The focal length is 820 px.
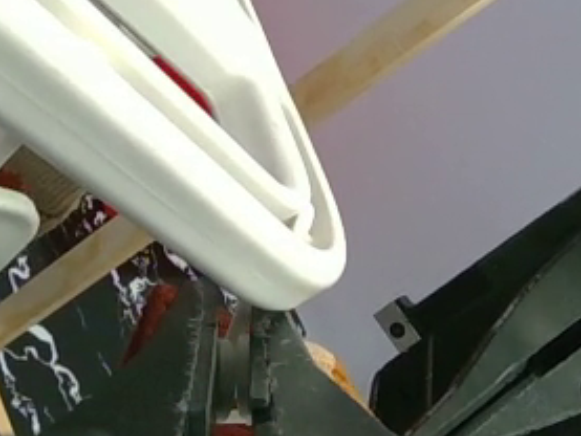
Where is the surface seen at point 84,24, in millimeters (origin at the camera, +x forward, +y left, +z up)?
(97, 25, 24)

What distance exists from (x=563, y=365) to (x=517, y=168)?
70.0 cm

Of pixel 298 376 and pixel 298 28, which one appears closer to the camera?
pixel 298 376

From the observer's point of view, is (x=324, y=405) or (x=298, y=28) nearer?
(x=324, y=405)

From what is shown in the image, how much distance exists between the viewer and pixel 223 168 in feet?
0.395

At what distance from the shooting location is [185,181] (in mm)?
108

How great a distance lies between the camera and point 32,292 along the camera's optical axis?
1.779 feet

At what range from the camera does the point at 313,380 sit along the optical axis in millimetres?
100

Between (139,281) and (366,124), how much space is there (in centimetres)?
37.2

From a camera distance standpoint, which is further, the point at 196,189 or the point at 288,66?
the point at 288,66

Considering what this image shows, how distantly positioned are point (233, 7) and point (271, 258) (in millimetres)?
62

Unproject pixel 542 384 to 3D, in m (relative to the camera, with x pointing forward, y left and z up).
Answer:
(0.246, -0.074, -0.049)

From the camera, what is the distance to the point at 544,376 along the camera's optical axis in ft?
0.810

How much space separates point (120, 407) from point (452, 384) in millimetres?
176

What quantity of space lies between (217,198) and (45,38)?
3.3 centimetres

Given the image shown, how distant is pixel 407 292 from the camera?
0.983 m

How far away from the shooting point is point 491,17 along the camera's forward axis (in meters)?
0.940

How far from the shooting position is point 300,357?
4.31 inches

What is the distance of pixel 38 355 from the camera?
0.646m

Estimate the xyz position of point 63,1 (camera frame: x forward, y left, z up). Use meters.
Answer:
(0.095, 0.027, 0.026)
